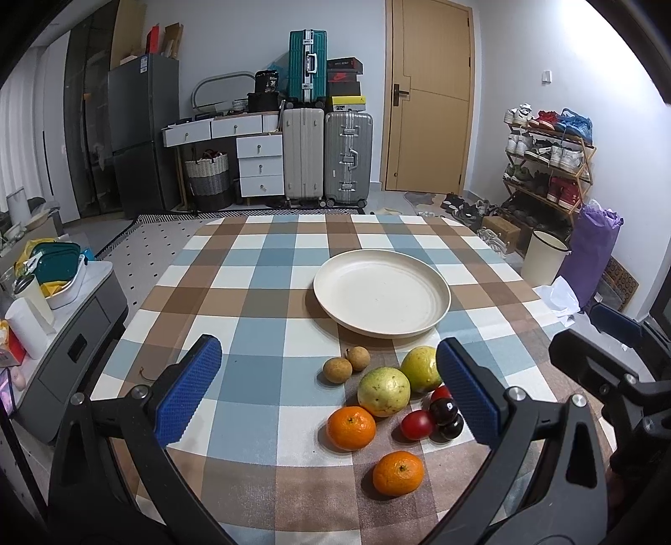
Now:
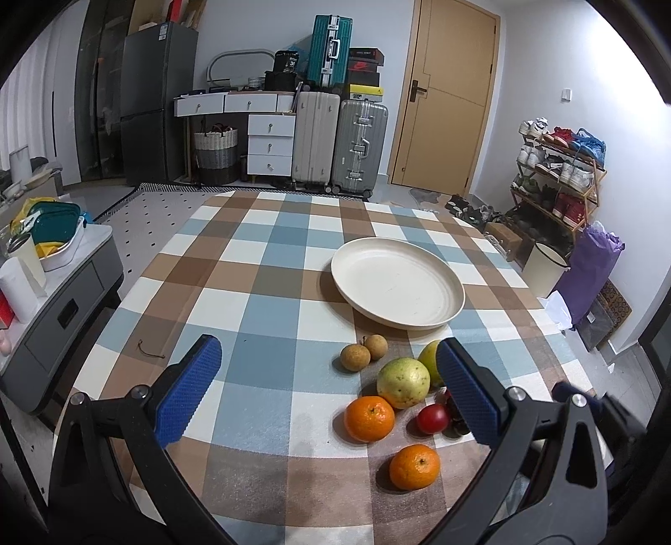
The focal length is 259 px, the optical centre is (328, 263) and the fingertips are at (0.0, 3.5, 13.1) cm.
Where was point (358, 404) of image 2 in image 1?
[337, 415]
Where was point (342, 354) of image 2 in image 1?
[324, 367]
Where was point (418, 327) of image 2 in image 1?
[401, 335]
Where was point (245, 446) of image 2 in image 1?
[238, 458]
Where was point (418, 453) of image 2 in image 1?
[398, 460]
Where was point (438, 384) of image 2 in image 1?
[424, 389]
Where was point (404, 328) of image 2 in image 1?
[387, 338]
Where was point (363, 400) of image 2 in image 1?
[342, 410]
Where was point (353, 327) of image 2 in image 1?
[337, 341]
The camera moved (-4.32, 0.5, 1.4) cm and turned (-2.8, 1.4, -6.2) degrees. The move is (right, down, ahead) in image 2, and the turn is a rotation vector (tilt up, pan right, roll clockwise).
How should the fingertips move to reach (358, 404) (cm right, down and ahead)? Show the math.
Same point in image 1: (337, 415)
Lens distortion: too large to triangulate
Depth ≈ 23.4 cm
Right of the camera ≈ 3.0 cm
Down from the camera ≈ 14.4 cm
From the fingertips = (right, down, depth) - fingertips = (3.0, 14.4, 23.4) - (0.0, 3.5, 13.1) = (3.0, 10.9, 10.3) cm
Would the fingertips close on that exact spot? no
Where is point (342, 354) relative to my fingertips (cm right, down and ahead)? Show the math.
Same point in image 1: (324, 367)
Lens distortion: small
With the camera's turn undone = (324, 367) rotated by (2.8, -1.4, 6.2) degrees = (307, 351)
Disparity in x = 307 - 342 = -35 px
Pixels from centre = 307 - 328 = -21 px
Depth = (focal length × move right - pixels from centre × move ahead) / disparity = (259 × (-4.32) - (-21) × 1.4) / (-35) = (-1118.88 - (-29.4)) / (-35) = -1089.48 / (-35) = 31.1 cm
Right of the camera ≈ 1.7 cm
Down from the camera ≈ 11.4 cm
From the fingertips = (right, down, depth) - fingertips = (1.7, 11.4, 31.1) - (0.0, 3.5, 13.1) = (1.7, 7.9, 18.0) cm
Would the fingertips close on that exact spot? no
